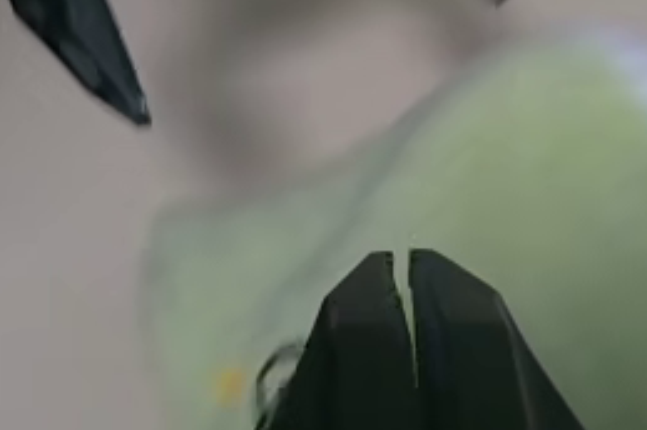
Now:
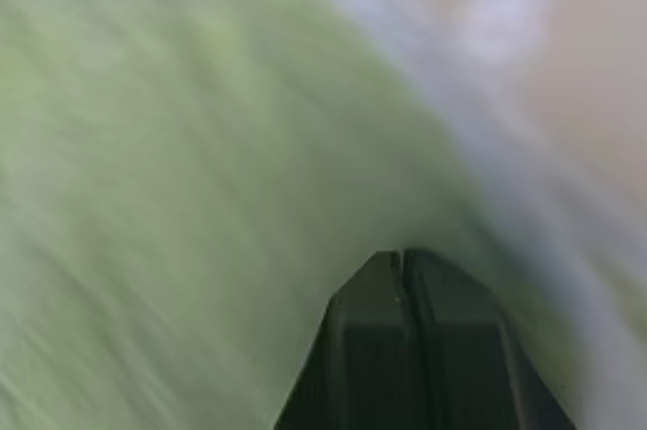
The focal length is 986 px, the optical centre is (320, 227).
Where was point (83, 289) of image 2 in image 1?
out of view
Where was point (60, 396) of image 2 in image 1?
out of view
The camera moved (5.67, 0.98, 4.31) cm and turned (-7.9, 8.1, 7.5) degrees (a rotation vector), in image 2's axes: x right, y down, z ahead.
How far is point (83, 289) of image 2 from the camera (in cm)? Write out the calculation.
In image 1: out of view, so can't triangulate
Depth by eye ≈ 13.5 cm
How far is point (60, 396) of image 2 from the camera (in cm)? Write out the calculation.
In image 1: out of view, so can't triangulate
Depth by eye ≈ 12.6 cm
